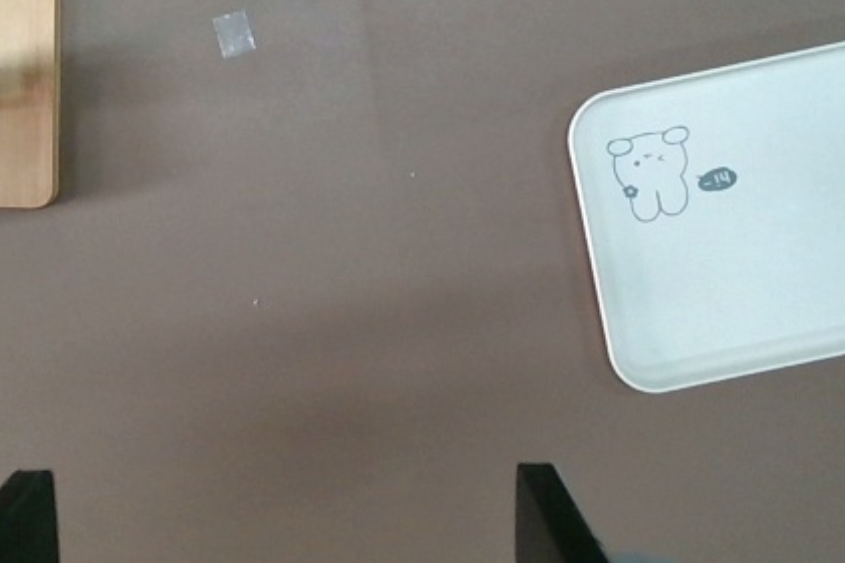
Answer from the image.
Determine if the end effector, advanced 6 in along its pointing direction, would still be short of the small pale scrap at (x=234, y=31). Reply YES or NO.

YES.

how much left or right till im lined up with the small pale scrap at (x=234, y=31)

Left 65 mm.

